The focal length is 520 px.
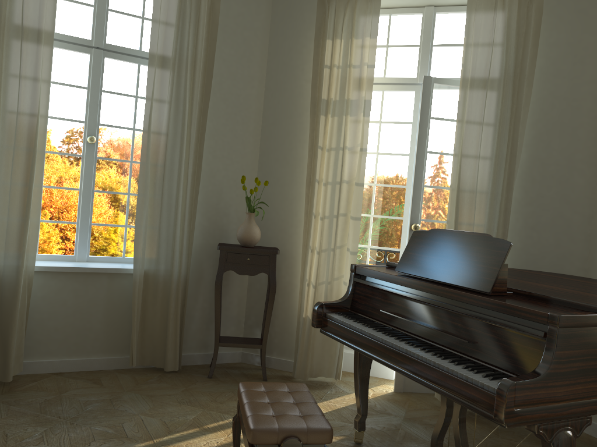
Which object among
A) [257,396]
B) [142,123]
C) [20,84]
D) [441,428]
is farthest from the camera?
[142,123]

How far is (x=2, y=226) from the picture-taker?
12.4 feet

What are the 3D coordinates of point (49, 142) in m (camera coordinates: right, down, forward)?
(-2.08, -0.68, 4.32)

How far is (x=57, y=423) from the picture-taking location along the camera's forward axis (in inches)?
128

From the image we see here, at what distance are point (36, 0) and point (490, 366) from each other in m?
3.87

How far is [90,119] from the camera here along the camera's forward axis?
4422 millimetres

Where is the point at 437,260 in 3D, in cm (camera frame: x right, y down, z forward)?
(74, 20, 277)

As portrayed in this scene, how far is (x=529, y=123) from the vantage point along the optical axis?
13.4 feet

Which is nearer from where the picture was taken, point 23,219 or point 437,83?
point 23,219

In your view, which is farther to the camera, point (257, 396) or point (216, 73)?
point (216, 73)

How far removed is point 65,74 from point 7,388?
252 centimetres

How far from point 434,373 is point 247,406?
86 cm

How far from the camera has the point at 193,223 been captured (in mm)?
4411

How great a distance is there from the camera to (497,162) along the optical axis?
4.00 meters

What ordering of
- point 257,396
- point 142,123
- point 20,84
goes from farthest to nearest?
1. point 142,123
2. point 20,84
3. point 257,396

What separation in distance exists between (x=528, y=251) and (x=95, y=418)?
11.1 feet

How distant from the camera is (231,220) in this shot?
187 inches

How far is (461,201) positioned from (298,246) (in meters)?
1.49

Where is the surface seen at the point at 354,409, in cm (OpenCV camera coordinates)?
(43, 141, 393)

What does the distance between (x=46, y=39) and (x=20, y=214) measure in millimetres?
1313

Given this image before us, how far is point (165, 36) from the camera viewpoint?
4209 millimetres

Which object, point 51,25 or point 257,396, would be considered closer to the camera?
point 257,396

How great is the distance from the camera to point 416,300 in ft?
9.06
